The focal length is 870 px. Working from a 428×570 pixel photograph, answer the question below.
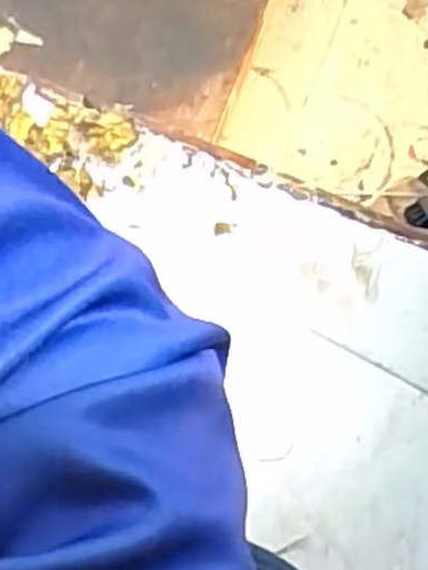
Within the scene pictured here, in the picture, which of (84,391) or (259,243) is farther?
(259,243)

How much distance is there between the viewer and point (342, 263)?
611 mm

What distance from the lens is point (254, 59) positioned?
0.799 m

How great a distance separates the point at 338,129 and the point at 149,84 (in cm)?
17.3

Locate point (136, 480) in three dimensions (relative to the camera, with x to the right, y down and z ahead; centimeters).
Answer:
(-1.3, 3.3, 14.8)

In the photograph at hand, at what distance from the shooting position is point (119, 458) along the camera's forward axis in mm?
150

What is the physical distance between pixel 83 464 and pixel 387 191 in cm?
65.2

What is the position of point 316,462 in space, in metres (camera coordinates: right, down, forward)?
(0.069, 0.121, 0.580)

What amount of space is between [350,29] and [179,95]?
18.0 centimetres

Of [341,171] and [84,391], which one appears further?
[341,171]

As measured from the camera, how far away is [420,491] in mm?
573

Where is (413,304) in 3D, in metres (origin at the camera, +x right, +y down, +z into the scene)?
(0.139, 0.014, 0.598)

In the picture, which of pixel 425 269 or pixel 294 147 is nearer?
pixel 425 269

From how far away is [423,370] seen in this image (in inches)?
23.18

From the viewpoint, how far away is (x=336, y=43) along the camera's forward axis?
2.659 feet

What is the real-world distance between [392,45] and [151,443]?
2.355ft

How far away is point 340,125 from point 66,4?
0.281 m

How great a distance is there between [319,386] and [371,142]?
279mm

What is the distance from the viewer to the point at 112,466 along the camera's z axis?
0.488ft

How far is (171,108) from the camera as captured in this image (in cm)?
76.5

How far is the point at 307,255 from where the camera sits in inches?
24.21

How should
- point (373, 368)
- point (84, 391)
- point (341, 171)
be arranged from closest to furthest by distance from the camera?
point (84, 391), point (373, 368), point (341, 171)

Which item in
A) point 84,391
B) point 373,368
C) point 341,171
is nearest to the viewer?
point 84,391
